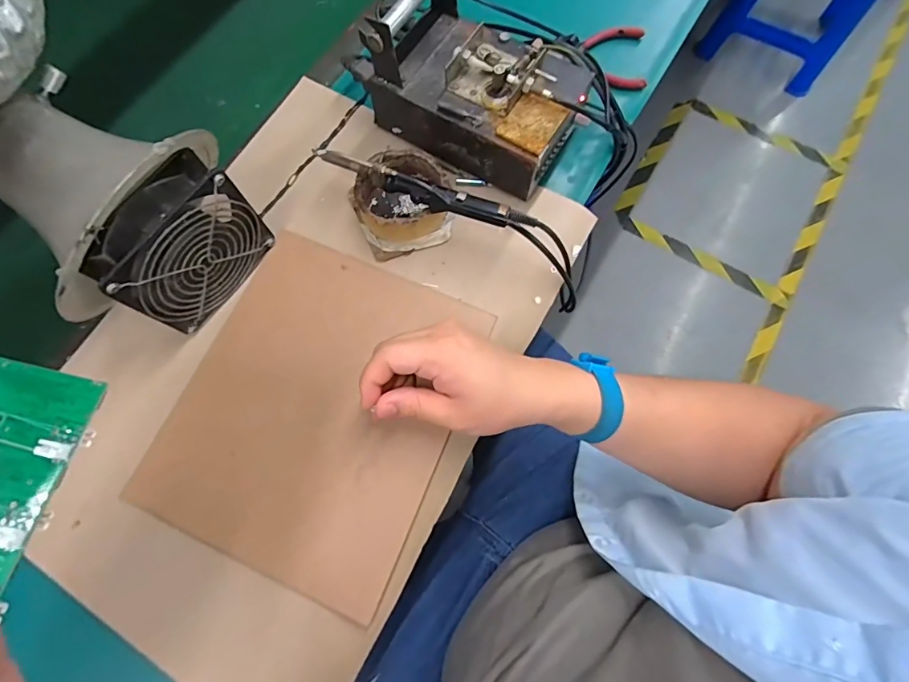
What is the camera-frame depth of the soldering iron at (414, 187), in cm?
40.5
